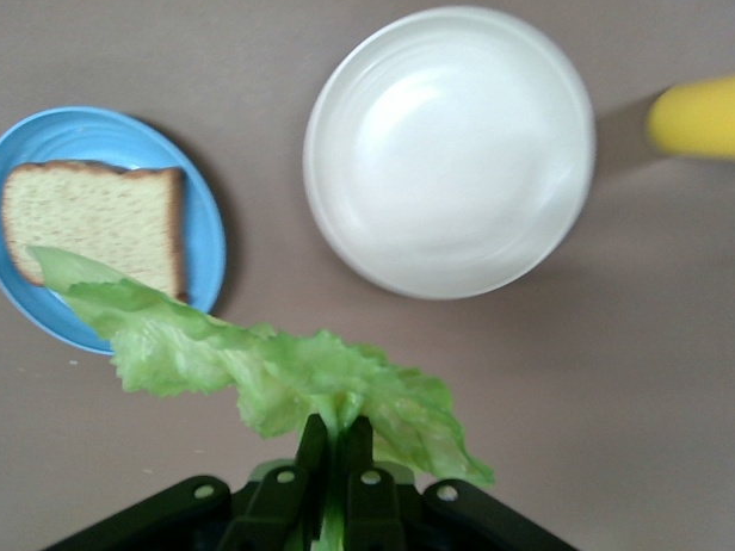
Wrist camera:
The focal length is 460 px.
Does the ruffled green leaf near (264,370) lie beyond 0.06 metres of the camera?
yep

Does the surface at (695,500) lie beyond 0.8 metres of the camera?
nope

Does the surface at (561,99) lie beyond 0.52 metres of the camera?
nope

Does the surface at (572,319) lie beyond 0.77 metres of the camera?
nope

